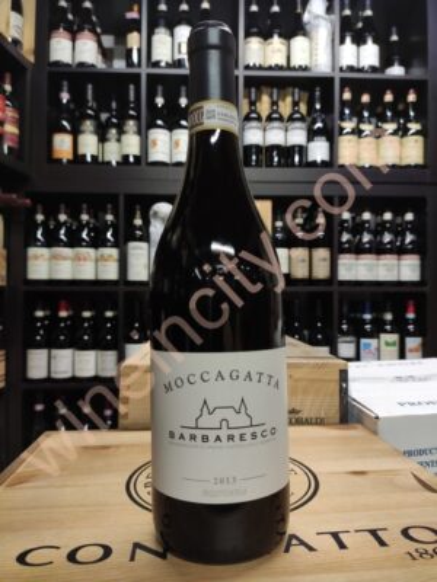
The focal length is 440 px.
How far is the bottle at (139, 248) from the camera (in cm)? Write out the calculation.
Edges: (137, 205), (137, 283)
Actual size ≈ 28.7 cm
Size in the image = 283 - 205 = 78 px
Distance = focal length × actual size / size in the image = 440 × 28.7 / 78 = 161.9 cm
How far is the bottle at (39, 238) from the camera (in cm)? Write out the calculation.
Edges: (37, 205), (37, 280)
Actual size ≈ 27.5 cm
Size in the image = 280 - 205 = 75 px
Distance = focal length × actual size / size in the image = 440 × 27.5 / 75 = 161.3 cm
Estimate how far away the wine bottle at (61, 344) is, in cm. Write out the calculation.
Edges: (61, 300), (61, 379)
Actual size ≈ 29.0 cm
Size in the image = 379 - 300 = 79 px
Distance = focal length × actual size / size in the image = 440 × 29.0 / 79 = 161.5 cm
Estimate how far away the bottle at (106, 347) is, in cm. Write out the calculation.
Edges: (107, 309), (107, 378)
Actual size ≈ 26.2 cm
Size in the image = 378 - 309 = 69 px
Distance = focal length × actual size / size in the image = 440 × 26.2 / 69 = 167.1 cm
